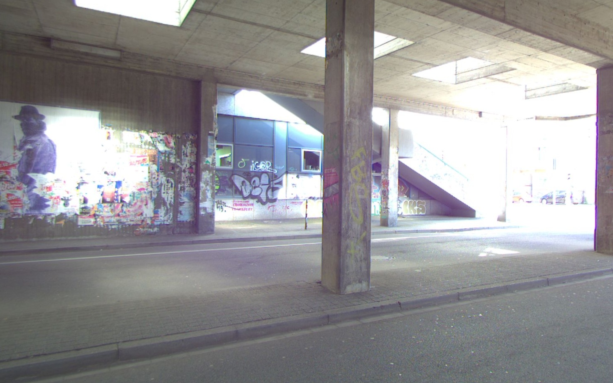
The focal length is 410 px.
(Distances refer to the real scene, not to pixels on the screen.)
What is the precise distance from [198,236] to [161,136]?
9.96 feet

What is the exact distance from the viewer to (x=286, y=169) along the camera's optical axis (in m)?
17.8

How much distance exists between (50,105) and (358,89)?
363 inches

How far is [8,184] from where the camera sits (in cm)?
1070

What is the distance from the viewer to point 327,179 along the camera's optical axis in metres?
5.46

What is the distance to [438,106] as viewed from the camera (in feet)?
55.5

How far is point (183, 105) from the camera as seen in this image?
12466 millimetres

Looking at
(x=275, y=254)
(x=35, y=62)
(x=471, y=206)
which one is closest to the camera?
(x=275, y=254)

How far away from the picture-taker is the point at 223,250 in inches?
376

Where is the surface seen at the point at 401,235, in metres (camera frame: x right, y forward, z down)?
(2.99, 12.60, 1.32)

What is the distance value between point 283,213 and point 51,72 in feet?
31.1

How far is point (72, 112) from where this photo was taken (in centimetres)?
1126

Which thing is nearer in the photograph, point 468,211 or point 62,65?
point 62,65

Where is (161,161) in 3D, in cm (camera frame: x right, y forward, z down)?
(-418, 1226, -83)

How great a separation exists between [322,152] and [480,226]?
1295cm

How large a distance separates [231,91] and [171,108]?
15.1 ft

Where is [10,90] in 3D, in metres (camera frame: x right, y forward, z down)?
(-7.24, 10.68, -2.39)

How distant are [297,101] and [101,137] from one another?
652cm

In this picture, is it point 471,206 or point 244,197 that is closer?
point 244,197

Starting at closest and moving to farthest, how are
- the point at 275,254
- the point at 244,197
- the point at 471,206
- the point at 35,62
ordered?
the point at 275,254, the point at 35,62, the point at 244,197, the point at 471,206

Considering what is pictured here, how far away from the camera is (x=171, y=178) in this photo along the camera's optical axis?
1236cm

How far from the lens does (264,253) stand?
913 cm

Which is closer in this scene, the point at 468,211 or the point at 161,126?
the point at 161,126
